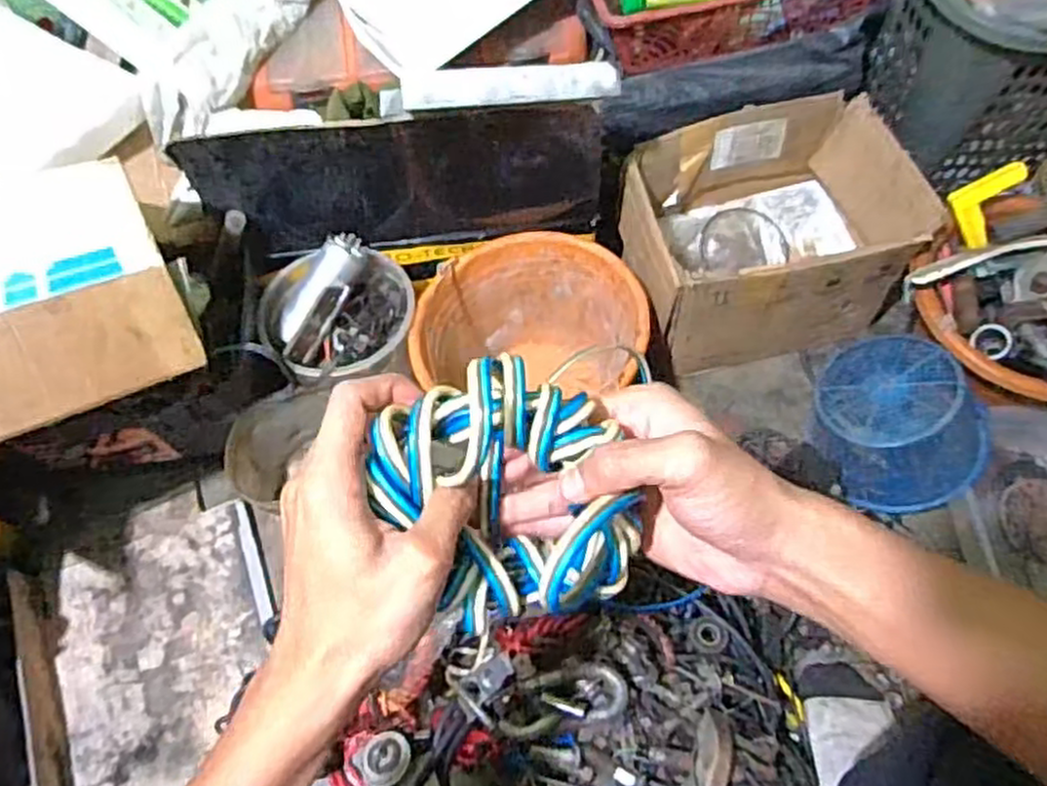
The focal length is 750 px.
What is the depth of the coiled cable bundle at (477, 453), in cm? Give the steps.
Edges: (481, 357), (481, 636)
True span ≈ 12.1 cm
Span in the image = 636 - 357 = 279 px
Depth = focal length × true span / span in the image = 750 × 12.1 / 279 = 32.5 cm
